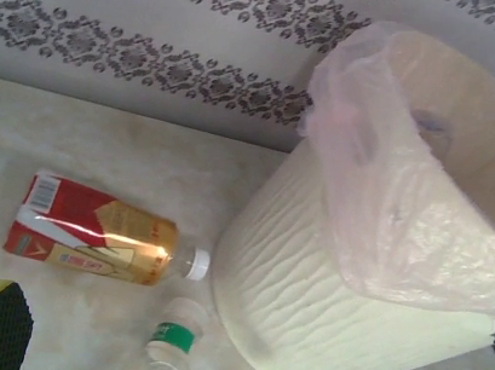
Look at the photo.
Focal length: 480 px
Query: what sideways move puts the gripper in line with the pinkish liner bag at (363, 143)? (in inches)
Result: Right: 2.6 in.
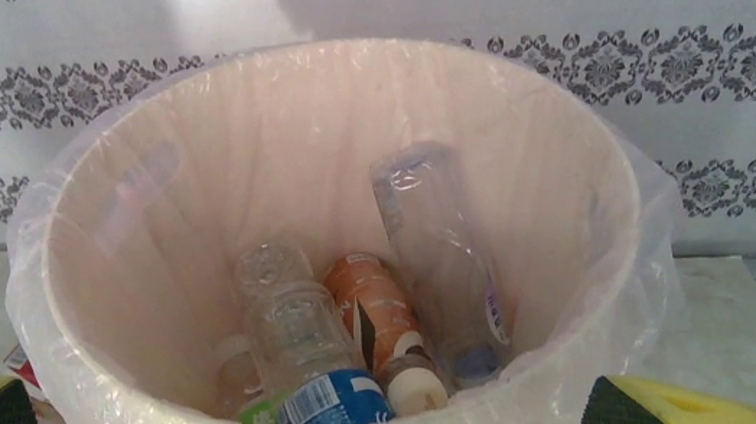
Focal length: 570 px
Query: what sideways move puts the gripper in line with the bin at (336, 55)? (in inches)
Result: Right: 0.8 in.
